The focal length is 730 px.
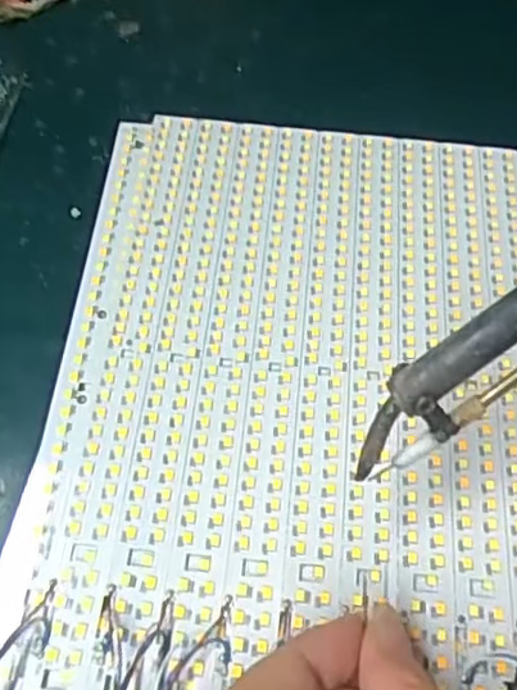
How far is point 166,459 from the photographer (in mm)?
250

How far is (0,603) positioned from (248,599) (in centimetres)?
7.6

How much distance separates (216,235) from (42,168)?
82mm

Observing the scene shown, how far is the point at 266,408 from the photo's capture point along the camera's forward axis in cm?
25.9

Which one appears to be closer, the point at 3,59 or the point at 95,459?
the point at 95,459

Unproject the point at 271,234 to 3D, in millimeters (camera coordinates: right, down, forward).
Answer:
(5, -45, 294)

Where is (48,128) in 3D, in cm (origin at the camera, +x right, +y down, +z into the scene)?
(-9.3, -9.6, 32.2)

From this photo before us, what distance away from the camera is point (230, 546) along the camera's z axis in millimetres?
237

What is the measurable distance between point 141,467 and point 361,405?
3.11 inches

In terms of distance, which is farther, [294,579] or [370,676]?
[294,579]

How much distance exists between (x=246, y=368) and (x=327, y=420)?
0.04 meters

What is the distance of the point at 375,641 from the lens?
200mm

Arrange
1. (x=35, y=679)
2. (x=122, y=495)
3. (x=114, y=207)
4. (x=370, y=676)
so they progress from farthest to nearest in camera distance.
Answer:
(x=114, y=207), (x=122, y=495), (x=35, y=679), (x=370, y=676)

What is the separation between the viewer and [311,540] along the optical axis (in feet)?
0.78

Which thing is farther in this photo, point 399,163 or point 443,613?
point 399,163

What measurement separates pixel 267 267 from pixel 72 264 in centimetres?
7.7

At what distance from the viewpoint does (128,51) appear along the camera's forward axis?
34.7 cm

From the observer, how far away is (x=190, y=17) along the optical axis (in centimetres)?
36.0

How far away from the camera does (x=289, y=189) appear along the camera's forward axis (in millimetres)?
306

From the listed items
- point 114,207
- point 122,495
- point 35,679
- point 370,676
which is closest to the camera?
point 370,676

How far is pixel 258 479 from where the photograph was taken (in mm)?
248

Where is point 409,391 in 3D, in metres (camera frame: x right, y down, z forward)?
(0.042, 0.013, 0.200)

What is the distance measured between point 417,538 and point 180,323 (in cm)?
11.4
